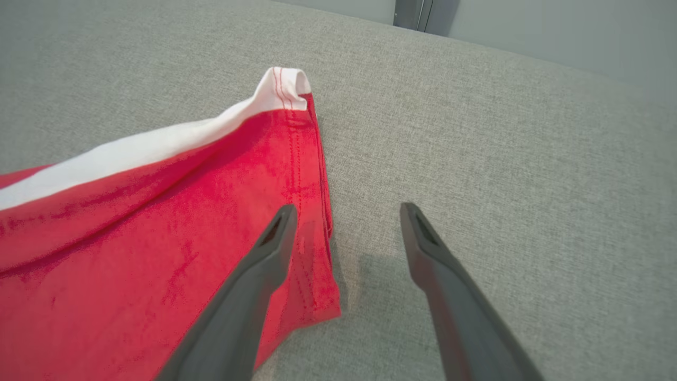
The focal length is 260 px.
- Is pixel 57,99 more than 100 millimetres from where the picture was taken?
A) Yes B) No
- A
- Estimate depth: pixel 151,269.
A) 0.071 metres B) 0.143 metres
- B
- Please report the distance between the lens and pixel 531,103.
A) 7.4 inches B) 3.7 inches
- A
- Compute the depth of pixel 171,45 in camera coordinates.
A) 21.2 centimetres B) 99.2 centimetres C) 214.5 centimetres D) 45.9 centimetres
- A
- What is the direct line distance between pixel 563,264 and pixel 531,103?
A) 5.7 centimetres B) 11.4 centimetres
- B
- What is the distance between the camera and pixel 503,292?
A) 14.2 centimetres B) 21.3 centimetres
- A
